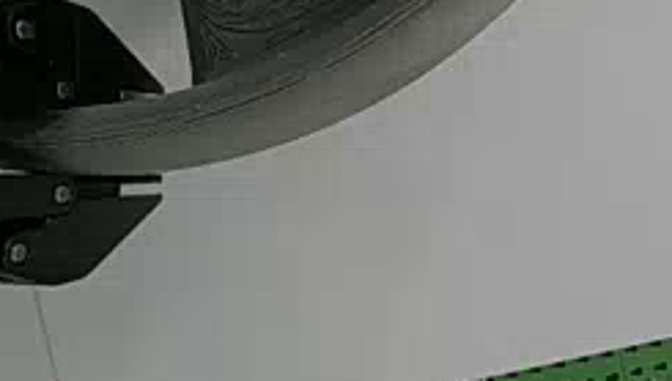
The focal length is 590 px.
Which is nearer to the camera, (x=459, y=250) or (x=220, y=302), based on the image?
(x=459, y=250)

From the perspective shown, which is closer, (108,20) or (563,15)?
(563,15)

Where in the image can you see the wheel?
(366, 83)

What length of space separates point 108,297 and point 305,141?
0.153m

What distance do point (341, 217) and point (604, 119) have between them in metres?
0.161

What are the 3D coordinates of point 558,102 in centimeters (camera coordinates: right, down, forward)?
(12.7, -5.0, 32.3)

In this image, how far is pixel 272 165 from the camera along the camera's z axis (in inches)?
13.91

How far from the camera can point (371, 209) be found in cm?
34.6

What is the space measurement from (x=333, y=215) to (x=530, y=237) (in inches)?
4.51

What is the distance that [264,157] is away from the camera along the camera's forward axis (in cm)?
35.4

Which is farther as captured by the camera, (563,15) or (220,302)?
(220,302)

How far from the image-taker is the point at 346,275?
353 millimetres

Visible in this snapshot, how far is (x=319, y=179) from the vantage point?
1.147 ft

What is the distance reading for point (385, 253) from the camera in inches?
13.69

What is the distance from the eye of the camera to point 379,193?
34.5 centimetres

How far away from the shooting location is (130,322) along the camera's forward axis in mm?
376

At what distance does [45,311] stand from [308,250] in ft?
0.545

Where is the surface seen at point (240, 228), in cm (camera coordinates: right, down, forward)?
(-5.5, 2.2, 36.0)
